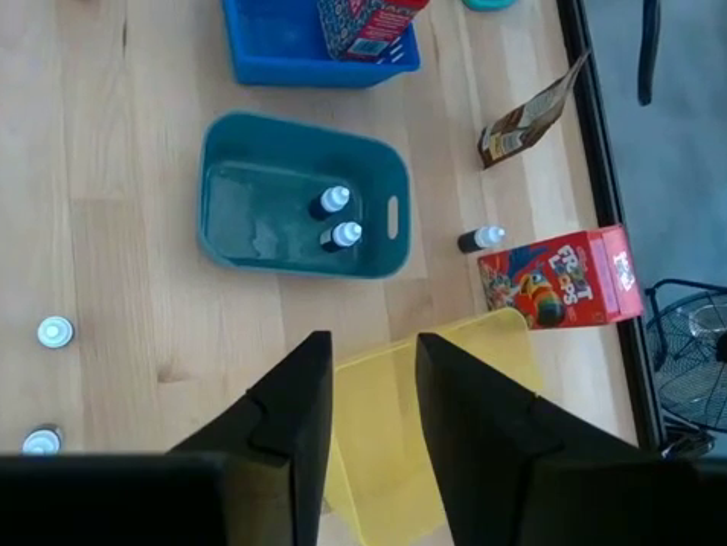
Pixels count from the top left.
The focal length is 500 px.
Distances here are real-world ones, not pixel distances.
[INFO] pixel x=549, y=171 → pixel x=675, y=383 length: 55.3 inches
[INFO] depth reading for pixel x=706, y=430: 59.2 inches
[INFO] pixel x=447, y=279/pixel x=549, y=171 farther from lens: Pixel x=549, y=171
[INFO] pixel x=569, y=77 camera distance: 16.6 inches
[INFO] farther of pixel x=675, y=383 and pixel x=136, y=35: Pixel x=675, y=383
[INFO] pixel x=569, y=77 to pixel x=136, y=35 straight line: 13.7 inches
